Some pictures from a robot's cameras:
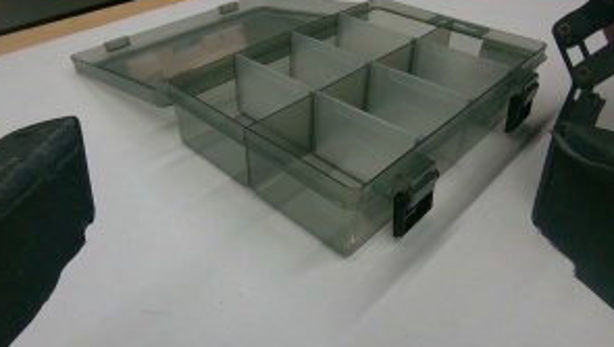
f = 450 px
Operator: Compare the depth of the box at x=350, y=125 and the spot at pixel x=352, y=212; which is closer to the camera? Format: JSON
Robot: {"result": "spot at pixel x=352, y=212"}
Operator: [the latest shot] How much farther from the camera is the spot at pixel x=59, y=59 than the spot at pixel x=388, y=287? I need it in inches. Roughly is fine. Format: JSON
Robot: {"result_in": 6}
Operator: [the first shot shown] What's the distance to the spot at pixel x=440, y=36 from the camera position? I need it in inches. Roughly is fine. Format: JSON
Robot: {"result_in": 12}
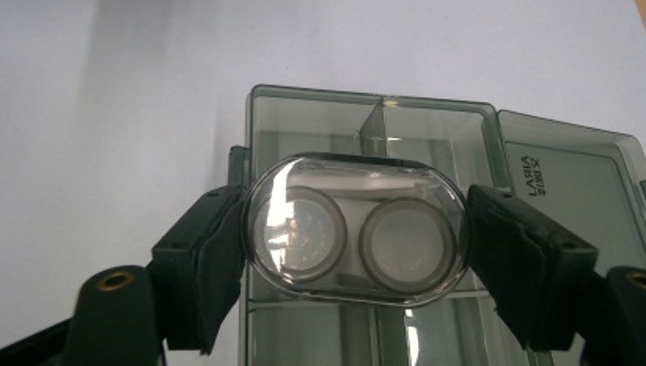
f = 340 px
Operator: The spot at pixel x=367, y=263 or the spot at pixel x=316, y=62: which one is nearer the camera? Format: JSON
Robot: {"result": "spot at pixel x=367, y=263"}
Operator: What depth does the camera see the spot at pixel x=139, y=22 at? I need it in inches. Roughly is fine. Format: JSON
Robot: {"result_in": 8}
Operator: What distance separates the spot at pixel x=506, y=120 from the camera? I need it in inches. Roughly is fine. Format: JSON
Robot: {"result_in": 8}
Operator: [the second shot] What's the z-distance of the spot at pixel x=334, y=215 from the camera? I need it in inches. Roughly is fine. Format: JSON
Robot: {"result_in": 3}
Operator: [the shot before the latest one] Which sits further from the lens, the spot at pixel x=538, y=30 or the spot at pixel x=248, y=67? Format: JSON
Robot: {"result": "spot at pixel x=538, y=30"}
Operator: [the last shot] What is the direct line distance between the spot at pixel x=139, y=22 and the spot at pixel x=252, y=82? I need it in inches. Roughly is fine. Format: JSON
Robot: {"result_in": 3}
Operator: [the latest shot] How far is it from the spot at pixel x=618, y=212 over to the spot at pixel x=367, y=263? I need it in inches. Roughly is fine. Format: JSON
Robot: {"result_in": 9}
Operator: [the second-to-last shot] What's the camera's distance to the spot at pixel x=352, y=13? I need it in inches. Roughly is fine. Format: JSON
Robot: {"result_in": 13}
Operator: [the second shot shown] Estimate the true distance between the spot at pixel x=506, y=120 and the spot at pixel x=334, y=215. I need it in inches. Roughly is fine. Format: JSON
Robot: {"result_in": 7}
